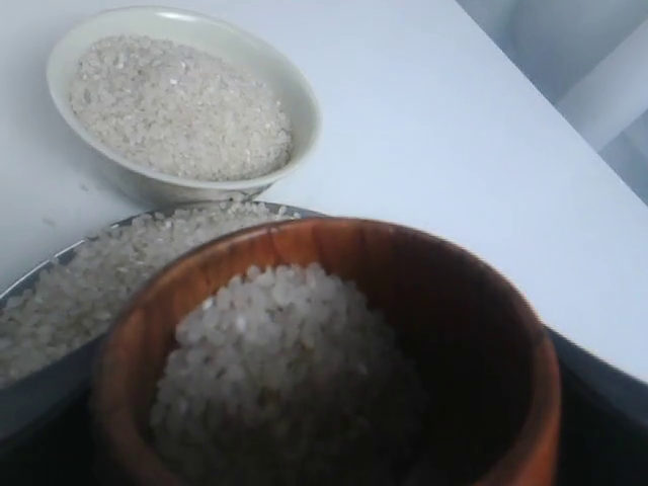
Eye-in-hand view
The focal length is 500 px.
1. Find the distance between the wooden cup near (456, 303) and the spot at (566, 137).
roughly 16.3 inches
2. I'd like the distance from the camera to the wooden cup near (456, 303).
roughly 4.2 inches
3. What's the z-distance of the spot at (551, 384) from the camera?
roughly 3.0 inches
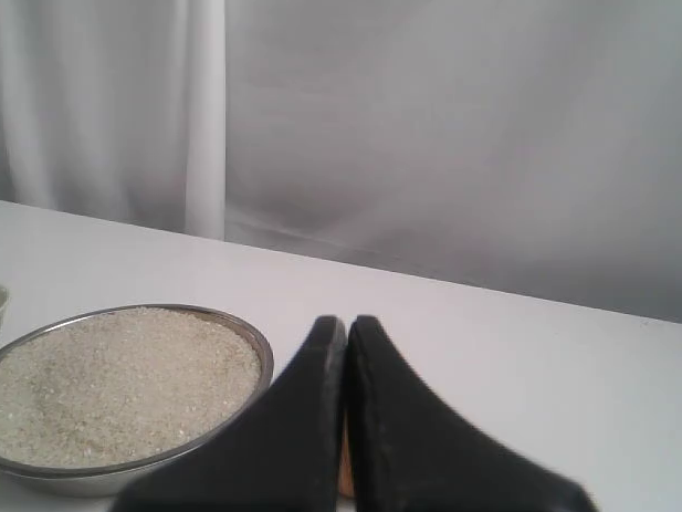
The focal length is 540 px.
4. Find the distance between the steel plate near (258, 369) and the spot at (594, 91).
roughly 21.9 inches
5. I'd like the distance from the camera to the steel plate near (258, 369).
roughly 18.4 inches
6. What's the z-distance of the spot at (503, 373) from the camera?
roughly 21.4 inches
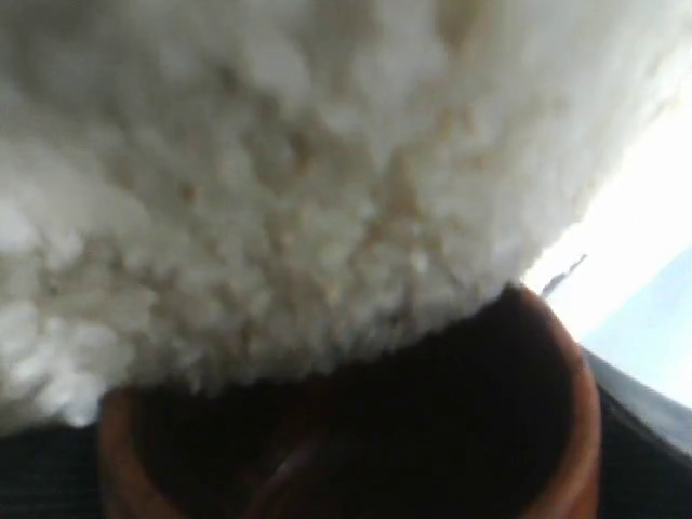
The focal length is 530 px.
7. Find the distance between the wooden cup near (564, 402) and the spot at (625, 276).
roughly 11.1 inches
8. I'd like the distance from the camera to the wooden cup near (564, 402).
roughly 3.3 inches
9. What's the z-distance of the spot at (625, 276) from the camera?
roughly 13.0 inches
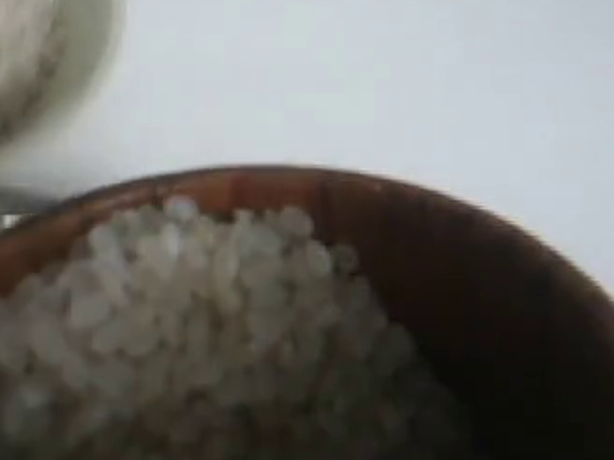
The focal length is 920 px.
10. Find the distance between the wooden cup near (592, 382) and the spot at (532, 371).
roughly 0.4 inches
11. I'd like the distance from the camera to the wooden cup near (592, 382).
roughly 3.8 inches
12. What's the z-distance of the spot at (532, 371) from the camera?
roughly 4.2 inches
